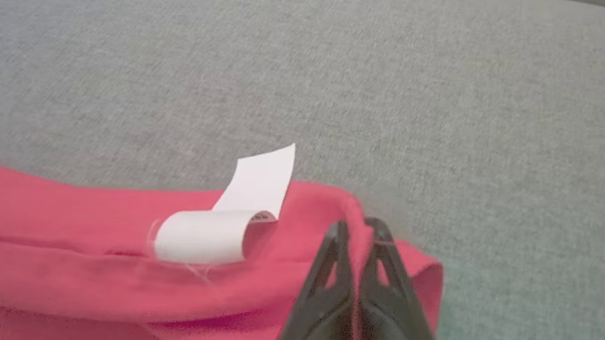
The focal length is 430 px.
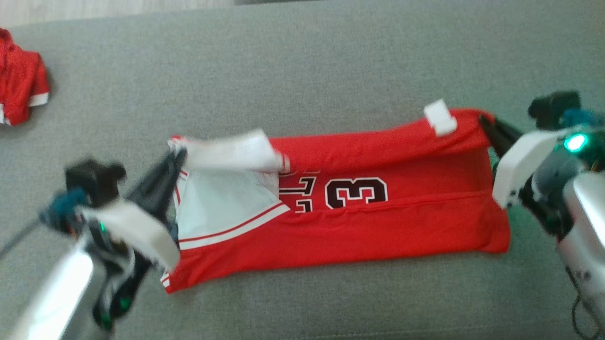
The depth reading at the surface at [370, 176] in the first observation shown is 190 mm.
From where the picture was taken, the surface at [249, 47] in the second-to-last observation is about 246 mm away.
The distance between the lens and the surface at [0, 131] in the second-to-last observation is 222 mm.
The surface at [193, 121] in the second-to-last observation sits 214 mm from the camera.
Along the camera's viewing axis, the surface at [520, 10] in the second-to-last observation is 268 mm out.
